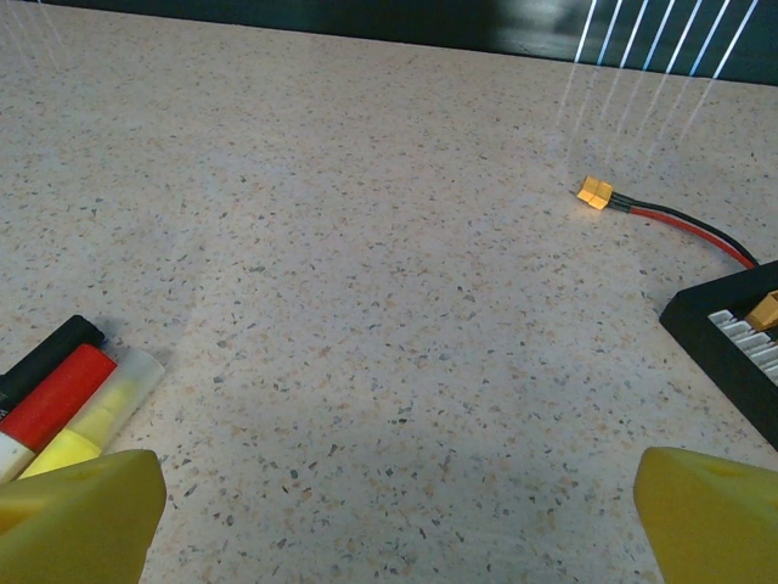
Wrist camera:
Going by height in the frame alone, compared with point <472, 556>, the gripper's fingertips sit higher.
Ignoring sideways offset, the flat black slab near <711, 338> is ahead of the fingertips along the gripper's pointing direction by 0.10 metres.
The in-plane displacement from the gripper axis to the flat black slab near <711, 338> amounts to 0.13 metres to the right and 0.03 metres down.
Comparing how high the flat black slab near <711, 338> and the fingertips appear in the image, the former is higher.
